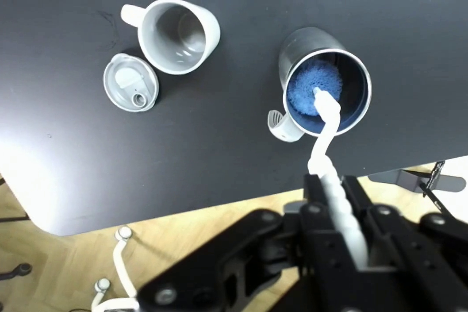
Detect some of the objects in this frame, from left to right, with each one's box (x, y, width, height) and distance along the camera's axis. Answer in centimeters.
- clear plastic lid: [104, 53, 55, 59]; 53.0 cm
- white mug: [121, 0, 99, 75]; 49.6 cm

